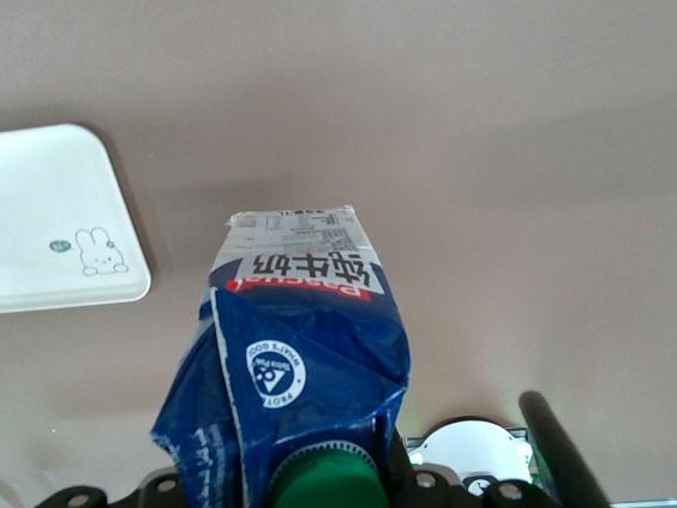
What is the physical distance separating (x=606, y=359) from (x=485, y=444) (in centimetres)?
20.1

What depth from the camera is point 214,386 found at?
4.54 inches

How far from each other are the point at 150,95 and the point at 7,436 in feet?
2.06

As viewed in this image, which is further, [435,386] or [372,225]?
[435,386]

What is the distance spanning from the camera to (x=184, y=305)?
60.0 centimetres

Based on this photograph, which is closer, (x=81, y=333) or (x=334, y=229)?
(x=334, y=229)

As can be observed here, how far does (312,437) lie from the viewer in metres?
0.11

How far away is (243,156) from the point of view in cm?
50.5

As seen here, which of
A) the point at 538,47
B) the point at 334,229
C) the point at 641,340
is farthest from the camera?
the point at 641,340

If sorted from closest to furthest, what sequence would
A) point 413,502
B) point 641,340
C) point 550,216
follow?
point 413,502, point 550,216, point 641,340

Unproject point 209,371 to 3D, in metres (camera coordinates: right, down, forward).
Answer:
(-0.033, 0.030, 0.118)

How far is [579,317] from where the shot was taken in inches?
23.19

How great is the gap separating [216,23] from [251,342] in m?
0.41

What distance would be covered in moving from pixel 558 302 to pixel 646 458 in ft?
1.16

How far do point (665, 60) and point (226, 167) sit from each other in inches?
17.70

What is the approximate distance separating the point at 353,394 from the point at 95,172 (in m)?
0.49

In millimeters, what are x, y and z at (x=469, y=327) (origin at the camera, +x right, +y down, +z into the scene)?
(171, 95, 602)

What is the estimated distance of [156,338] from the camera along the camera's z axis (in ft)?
2.06

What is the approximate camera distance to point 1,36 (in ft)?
1.50

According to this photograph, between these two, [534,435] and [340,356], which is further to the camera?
[534,435]

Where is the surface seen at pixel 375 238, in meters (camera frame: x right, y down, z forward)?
(0.043, -0.018, 0.546)

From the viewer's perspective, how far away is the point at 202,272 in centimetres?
57.5

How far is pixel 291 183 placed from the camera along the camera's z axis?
517 millimetres
